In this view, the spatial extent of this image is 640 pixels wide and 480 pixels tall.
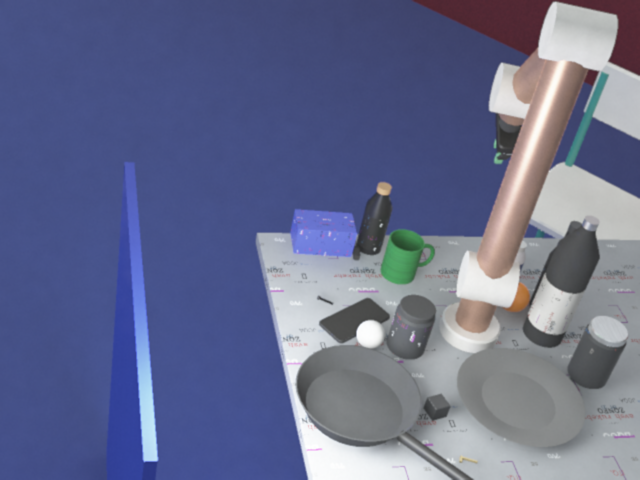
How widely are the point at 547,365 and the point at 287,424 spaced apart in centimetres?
101.6

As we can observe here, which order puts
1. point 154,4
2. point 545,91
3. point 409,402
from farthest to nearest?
point 154,4, point 409,402, point 545,91

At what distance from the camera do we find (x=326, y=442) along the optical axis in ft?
5.639

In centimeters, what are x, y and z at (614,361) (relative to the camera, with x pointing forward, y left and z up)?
(190.4, -58.9, -24.3)

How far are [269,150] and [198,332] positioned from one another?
44.27 inches

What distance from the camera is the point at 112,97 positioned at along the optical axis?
399.4 cm

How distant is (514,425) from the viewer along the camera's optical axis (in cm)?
182.9

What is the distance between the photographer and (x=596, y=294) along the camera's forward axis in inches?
87.00

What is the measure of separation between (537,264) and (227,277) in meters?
1.271

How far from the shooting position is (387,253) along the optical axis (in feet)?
6.858

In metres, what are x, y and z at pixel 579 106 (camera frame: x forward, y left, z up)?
(4.698, -1.280, 0.658)

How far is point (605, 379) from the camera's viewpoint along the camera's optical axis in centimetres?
193.7

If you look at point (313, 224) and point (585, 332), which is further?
point (313, 224)

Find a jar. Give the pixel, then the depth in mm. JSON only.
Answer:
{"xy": [411, 327], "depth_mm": 1866}

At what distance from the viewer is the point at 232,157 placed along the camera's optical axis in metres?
3.800

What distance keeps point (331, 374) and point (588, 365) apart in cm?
52.2

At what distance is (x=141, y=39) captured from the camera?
4440mm

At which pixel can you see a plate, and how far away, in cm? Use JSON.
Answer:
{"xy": [521, 397], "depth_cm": 189.3}

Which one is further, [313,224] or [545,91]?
[313,224]
